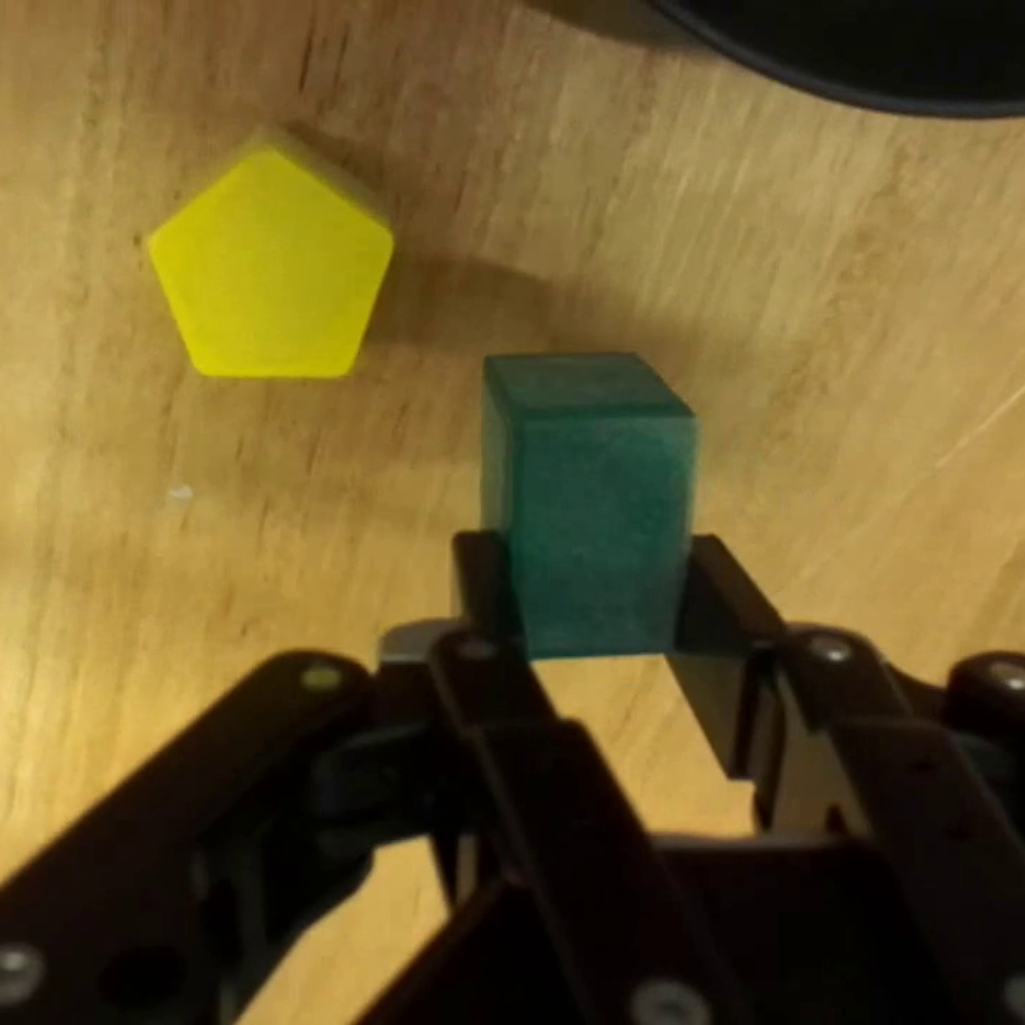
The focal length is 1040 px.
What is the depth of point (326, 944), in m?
0.295
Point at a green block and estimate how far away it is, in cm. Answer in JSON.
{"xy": [601, 513], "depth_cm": 15.9}
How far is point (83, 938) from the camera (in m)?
0.082
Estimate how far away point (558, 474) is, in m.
0.157
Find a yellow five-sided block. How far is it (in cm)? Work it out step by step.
Pixel: (269, 261)
Edges: (201, 191), (355, 361)
Span in the image = sqrt((355 - 201)**2 + (361 - 191)**2) = 229 px
Physical span ~ 3.6 cm
Distance from the camera = focal length * physical span / span in the image = 1040 * 3.6 / 229 = 16.3 cm
